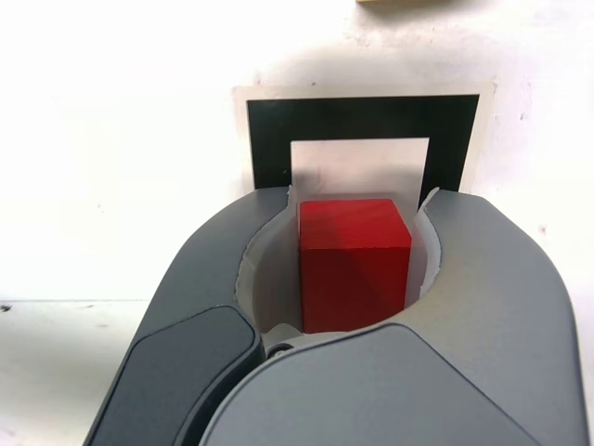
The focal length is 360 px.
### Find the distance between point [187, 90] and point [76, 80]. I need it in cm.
4.5

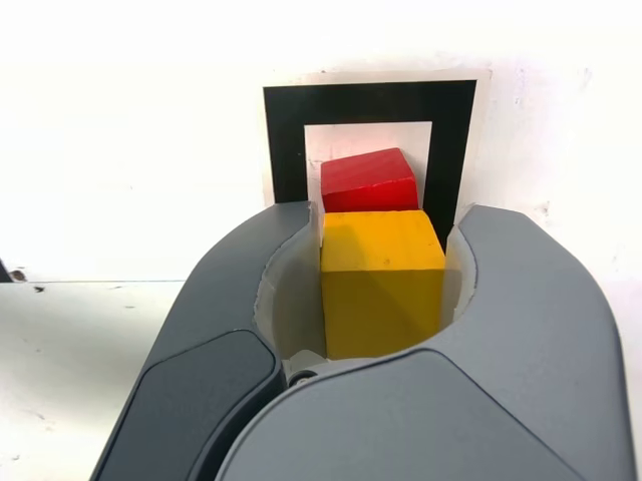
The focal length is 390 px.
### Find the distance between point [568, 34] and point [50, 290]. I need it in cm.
31.1

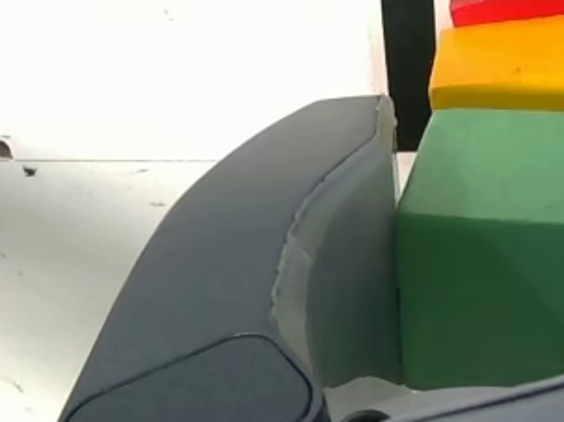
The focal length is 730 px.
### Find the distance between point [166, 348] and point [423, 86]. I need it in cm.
19.6

